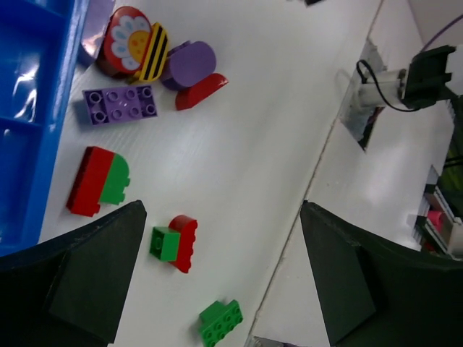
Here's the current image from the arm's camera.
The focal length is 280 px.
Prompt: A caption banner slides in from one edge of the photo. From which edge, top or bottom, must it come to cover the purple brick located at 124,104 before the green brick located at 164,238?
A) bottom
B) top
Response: B

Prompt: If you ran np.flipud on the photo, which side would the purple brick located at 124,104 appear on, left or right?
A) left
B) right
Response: A

